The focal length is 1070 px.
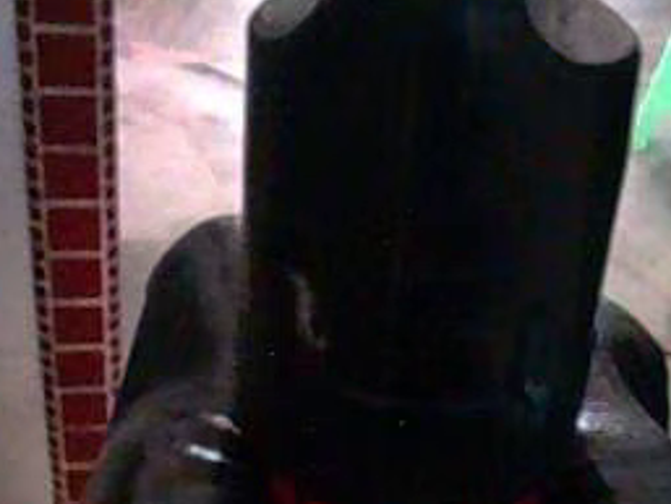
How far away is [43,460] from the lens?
1009 millimetres

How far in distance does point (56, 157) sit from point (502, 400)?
82.0 centimetres

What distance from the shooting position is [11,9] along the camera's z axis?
78.8cm

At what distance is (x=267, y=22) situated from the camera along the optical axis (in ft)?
0.219

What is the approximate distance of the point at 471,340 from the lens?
0.206 feet

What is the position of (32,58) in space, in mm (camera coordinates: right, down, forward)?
(-227, -144, 803)

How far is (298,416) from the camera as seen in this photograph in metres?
0.068

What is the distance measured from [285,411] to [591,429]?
2.7 centimetres

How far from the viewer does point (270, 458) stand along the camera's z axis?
71mm

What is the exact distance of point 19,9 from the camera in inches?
30.87

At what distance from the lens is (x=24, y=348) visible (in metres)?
0.942

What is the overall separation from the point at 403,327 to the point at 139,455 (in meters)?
0.021

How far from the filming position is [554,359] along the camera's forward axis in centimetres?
6.6

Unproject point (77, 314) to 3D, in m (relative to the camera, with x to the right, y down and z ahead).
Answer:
(-0.225, 0.055, 0.919)

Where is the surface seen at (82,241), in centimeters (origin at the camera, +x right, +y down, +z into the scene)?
(-21.1, -0.8, 88.5)
